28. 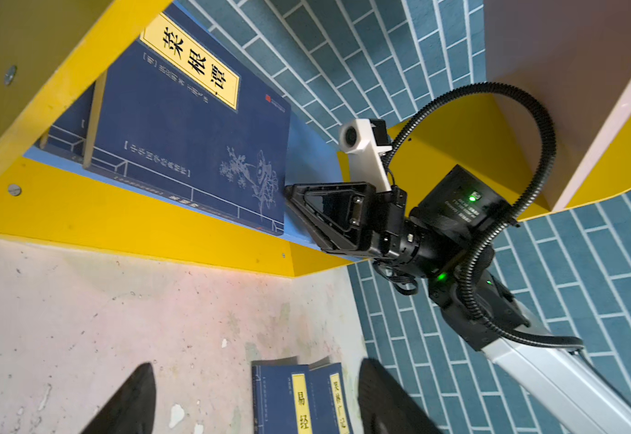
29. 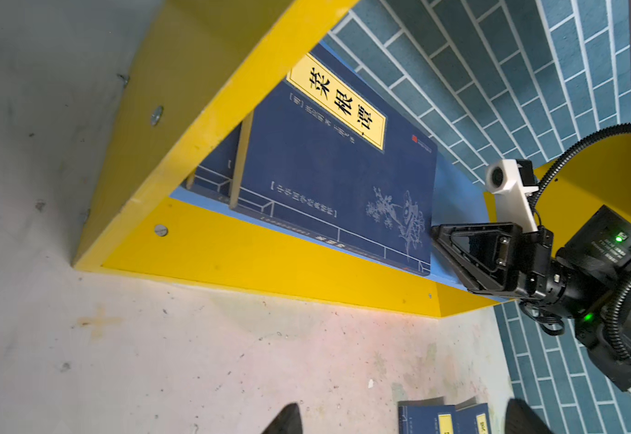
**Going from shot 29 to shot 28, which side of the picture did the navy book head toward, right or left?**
left

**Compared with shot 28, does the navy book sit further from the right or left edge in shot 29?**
left

